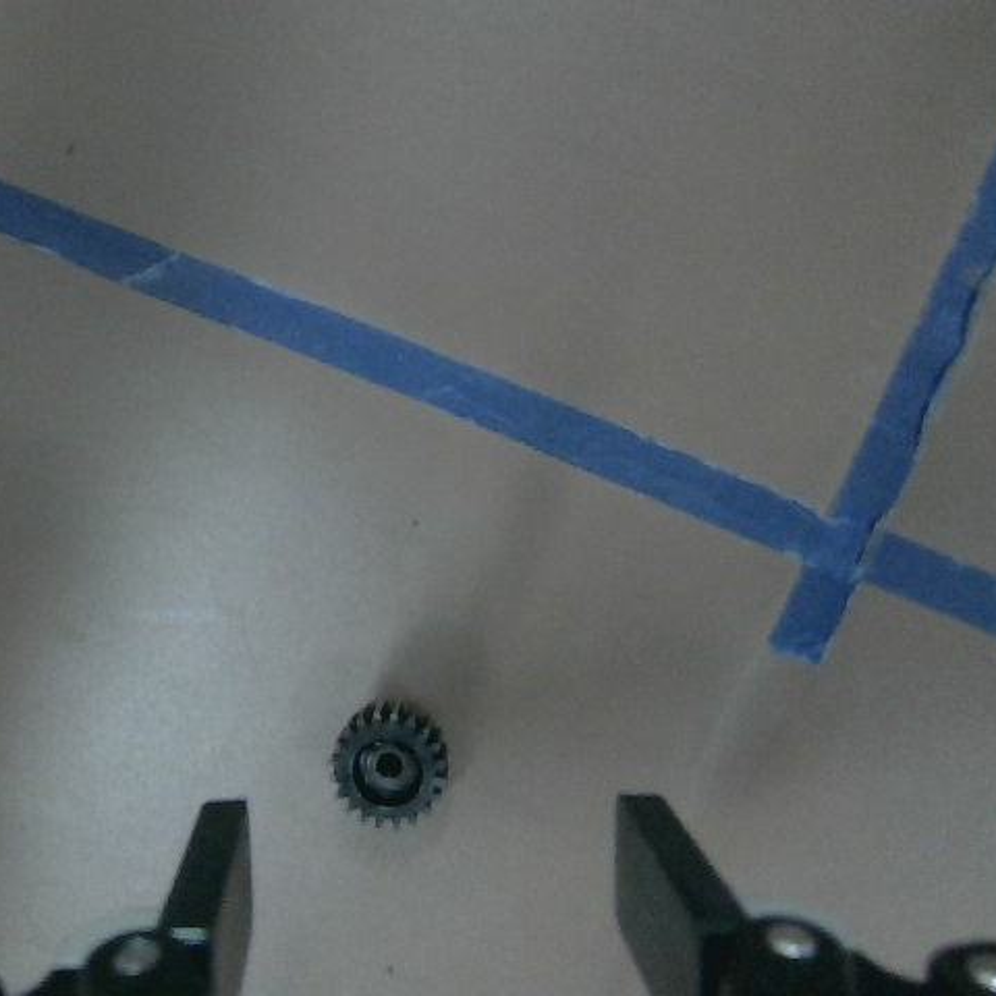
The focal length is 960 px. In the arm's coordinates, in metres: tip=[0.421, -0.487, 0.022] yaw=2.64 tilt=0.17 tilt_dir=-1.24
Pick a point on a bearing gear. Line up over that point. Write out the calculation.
Bearing gear: pixel (389, 758)
Spot straight below the gripper: (439, 809)
Error right in the picture ≈ -0.009 m
Error up in the picture ≈ 0.010 m
Picture right, in the arm's axes = (cos(yaw), sin(yaw)) = (cos(2.64), sin(2.64)) = (-0.877, 0.481)
Picture up, in the arm's axes = (-sin(yaw), cos(yaw)) = (-0.481, -0.877)
Move = error right · picture right + error up · picture up = -0.009 · (-0.877, 0.481) + 0.010 · (-0.481, -0.877) = (0.003, -0.013) m
Goal = tip + move = (0.421, -0.487) + (0.003, -0.013) = (0.424, -0.500) m
Length of the move = √(0.003² + (-0.013)²) = 0.013 m
Lined up to begin with (within 0.02 m)? 0.013 < 0.02, so yes
